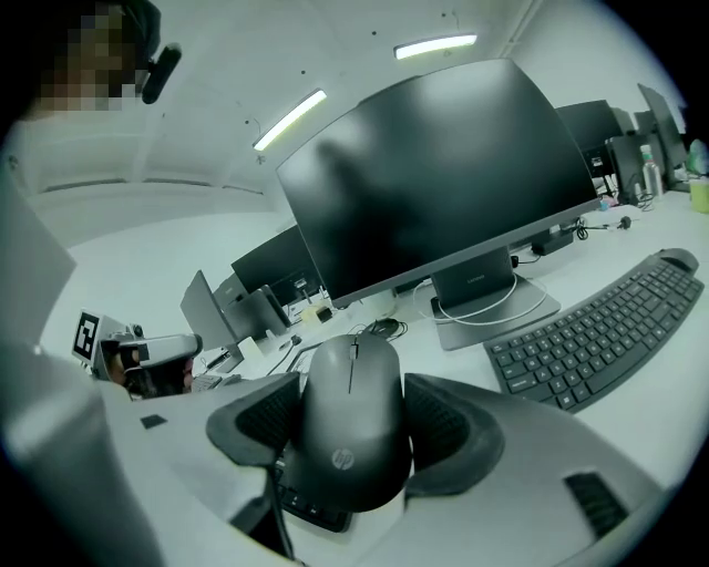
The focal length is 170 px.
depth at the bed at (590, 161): no bed in this image
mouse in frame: yes
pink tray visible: no
